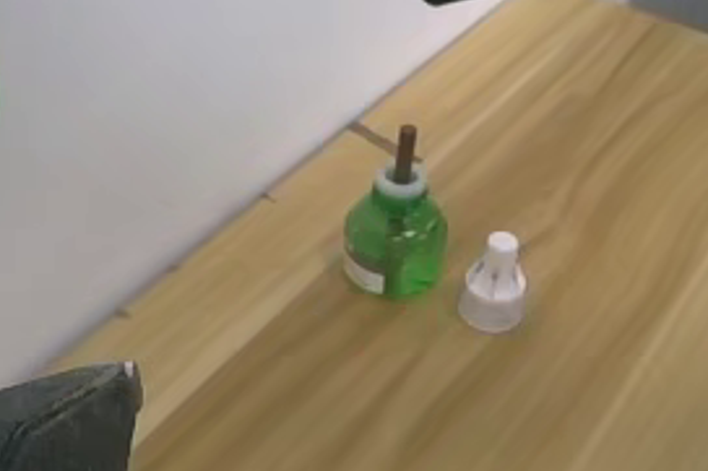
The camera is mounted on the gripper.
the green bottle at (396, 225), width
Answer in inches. approximately 1.5in
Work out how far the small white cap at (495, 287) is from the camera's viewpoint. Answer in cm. approximately 42.9cm
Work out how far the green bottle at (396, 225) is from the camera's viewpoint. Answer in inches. approximately 17.2in
